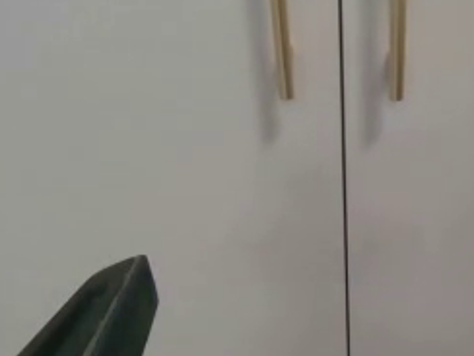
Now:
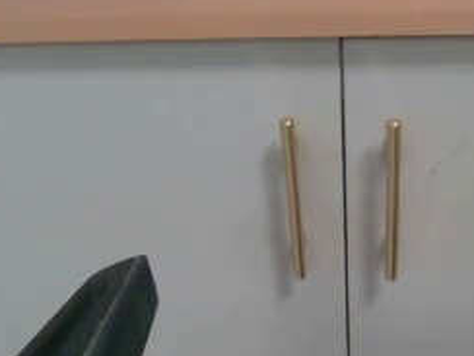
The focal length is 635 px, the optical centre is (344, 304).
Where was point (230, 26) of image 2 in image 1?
out of view
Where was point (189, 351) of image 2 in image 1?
[159, 215]
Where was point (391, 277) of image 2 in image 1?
[396, 99]
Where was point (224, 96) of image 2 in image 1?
out of view
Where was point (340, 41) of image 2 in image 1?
out of view
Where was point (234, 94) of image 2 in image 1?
out of view
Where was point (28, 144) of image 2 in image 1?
out of view
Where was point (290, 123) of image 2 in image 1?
out of view
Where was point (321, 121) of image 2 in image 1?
out of view
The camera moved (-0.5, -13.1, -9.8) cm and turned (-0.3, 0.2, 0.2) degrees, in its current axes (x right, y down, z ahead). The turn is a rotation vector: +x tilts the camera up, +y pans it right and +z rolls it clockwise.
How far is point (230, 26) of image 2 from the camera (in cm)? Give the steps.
Same point in image 1: out of view, so can't triangulate
Estimated depth: about 44.6 cm
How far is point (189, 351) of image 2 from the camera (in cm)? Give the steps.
Same point in image 1: (159, 215)
Lens distortion: small
Without the rotation = (159, 215) rotated by (0.3, -0.2, -0.2) degrees = (156, 212)
Disparity in y = 212 - 351 = -139 px
Pixels from centre = 212 - 304 = -92 px
Depth = (focal length * move down - pixels from centre * move ahead) / disparity = (635 * (-13.1) - (-92) * (-9.8)) / (-139) = (-8318.5 - 901.6) / (-139) = -9220.1 / (-139) = 66.3 cm
